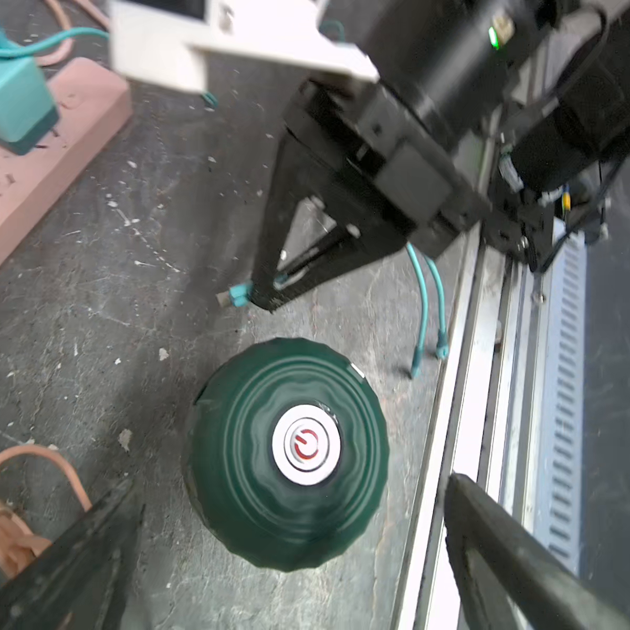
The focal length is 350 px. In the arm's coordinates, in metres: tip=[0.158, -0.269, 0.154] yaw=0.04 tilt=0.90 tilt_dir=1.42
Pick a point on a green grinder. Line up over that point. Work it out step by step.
Green grinder: pixel (286, 453)
Spot straight below the gripper: (275, 493)
Offset right in the picture ≈ 0.003 m
Offset up in the picture ≈ 0.011 m
Picture right, in the arm's axes = (cos(yaw), sin(yaw)) = (cos(0.04), sin(0.04)) = (0.999, 0.040)
Picture up, in the arm's axes = (-sin(yaw), cos(yaw)) = (-0.040, 0.999)
Move = offset right × picture right + offset up × picture up = 0.003 × (0.999, 0.040) + 0.011 × (-0.040, 0.999) = (0.003, 0.011) m
Goal = tip + move = (0.158, -0.269) + (0.003, 0.011) = (0.161, -0.258) m
Length of the move = √(0.003² + 0.011²) = 0.011 m
Already lined up (within 0.02 m)? 0.011 < 0.02, so yes
